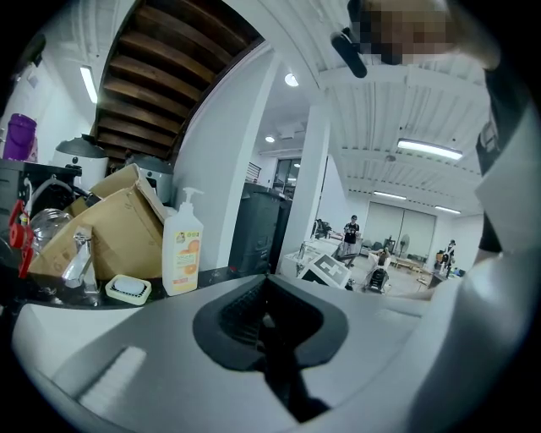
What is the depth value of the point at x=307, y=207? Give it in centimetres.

134.1 centimetres

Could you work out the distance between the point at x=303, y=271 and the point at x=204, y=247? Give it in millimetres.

891 millimetres

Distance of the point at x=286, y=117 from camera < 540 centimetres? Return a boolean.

true

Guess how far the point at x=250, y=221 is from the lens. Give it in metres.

1.028 metres

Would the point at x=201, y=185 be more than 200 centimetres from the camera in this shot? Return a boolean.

false

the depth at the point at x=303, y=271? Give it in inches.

7.3 inches

